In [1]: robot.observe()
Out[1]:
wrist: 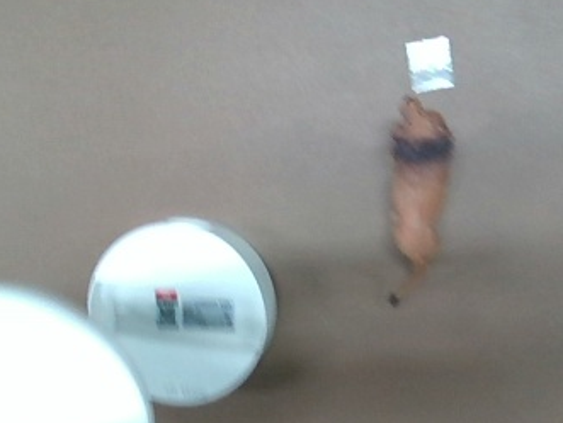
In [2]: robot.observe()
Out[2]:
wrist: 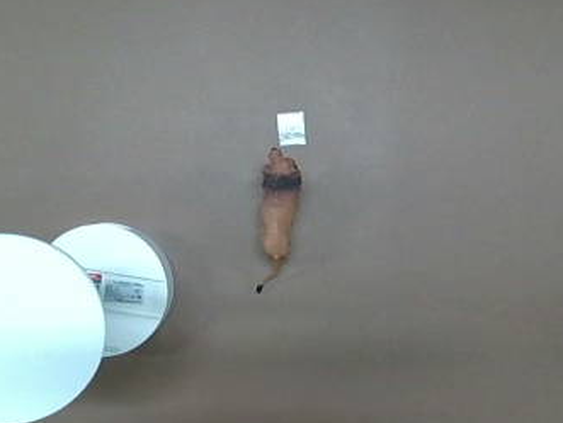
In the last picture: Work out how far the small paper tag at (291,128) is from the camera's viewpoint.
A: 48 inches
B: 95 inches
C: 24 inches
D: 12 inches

C

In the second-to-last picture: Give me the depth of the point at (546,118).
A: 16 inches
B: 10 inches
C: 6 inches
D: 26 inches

A

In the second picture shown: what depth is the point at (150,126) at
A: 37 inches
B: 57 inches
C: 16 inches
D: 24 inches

D

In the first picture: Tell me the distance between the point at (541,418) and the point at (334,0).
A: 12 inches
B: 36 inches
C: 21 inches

A

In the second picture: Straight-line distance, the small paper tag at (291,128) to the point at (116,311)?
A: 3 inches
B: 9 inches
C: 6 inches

B

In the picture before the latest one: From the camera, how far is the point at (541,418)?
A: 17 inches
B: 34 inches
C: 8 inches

A

